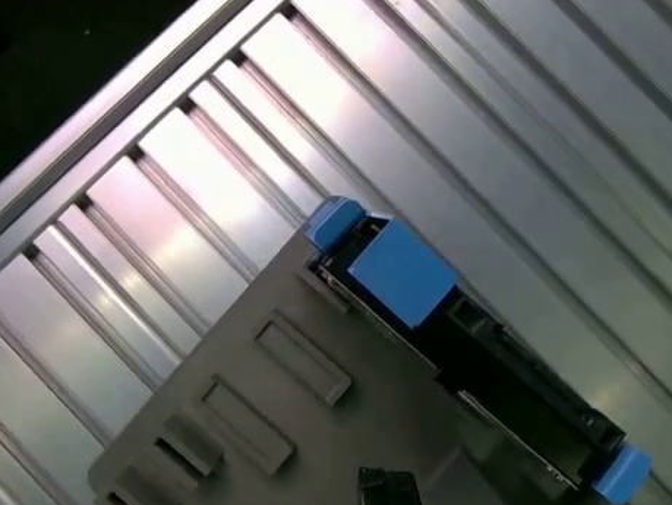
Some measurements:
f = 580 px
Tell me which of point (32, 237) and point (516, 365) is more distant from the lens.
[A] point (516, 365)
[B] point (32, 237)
B

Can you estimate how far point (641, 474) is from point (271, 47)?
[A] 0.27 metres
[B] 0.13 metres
A

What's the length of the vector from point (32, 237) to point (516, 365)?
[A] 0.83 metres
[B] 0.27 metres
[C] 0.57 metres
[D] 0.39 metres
B

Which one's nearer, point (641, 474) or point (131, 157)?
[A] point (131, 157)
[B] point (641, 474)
B

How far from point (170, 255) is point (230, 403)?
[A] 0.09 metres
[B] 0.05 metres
A

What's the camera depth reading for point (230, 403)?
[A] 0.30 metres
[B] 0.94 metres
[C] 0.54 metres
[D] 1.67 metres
A

